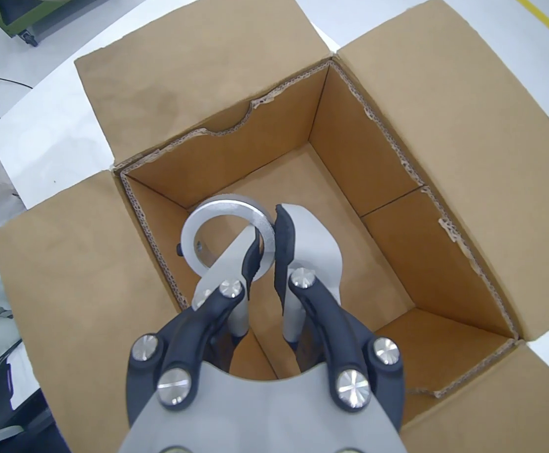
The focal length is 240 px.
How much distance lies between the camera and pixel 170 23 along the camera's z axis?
0.216 metres

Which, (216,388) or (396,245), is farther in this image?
(396,245)

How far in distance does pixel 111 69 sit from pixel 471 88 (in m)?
0.327

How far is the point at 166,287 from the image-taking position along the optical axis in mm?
186

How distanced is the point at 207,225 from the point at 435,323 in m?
0.318

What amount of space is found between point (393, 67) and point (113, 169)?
0.265m

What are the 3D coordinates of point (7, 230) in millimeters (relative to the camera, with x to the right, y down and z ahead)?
(-227, 4, 183)

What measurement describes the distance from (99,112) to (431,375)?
0.380 metres

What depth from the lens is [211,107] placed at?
0.211 meters

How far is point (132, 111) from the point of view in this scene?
0.208m

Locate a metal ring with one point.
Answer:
[189,240]

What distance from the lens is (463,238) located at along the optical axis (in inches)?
7.49

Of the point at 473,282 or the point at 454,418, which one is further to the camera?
the point at 473,282

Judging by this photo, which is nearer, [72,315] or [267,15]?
[72,315]

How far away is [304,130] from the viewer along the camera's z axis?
1.047 ft

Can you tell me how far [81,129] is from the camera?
37.8cm

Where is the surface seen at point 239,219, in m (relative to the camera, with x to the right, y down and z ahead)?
(-0.055, -0.009, 0.347)

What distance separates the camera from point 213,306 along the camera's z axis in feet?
0.253
